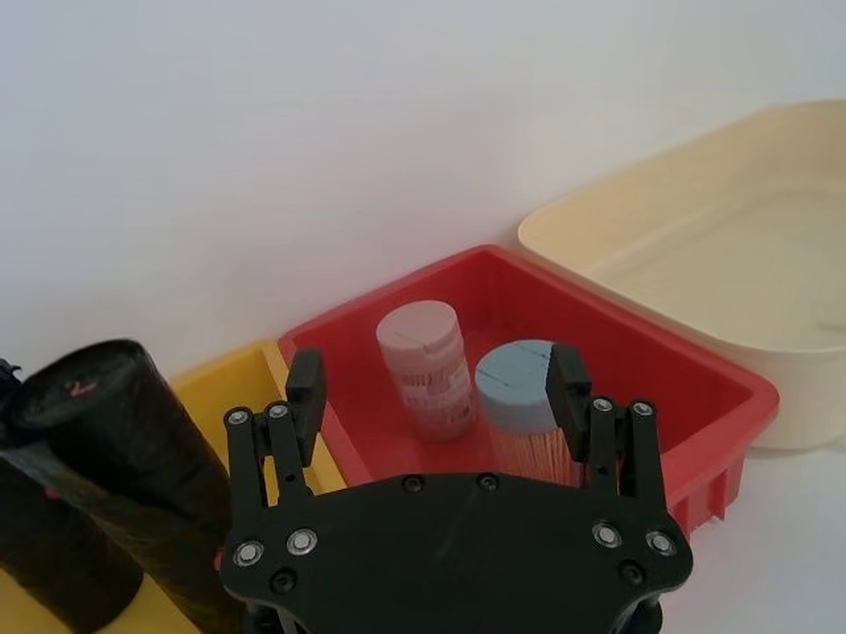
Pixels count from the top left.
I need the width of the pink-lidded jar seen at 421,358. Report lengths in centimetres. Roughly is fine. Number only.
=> 4
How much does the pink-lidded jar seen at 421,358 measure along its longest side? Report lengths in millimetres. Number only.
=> 90
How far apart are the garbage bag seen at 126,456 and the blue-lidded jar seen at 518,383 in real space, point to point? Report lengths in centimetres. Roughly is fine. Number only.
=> 16
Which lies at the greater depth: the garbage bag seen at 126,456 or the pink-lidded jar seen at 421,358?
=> pink-lidded jar
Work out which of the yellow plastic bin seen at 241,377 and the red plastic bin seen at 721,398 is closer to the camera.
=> red plastic bin
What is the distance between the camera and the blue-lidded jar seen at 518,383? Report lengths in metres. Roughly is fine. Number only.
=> 0.25
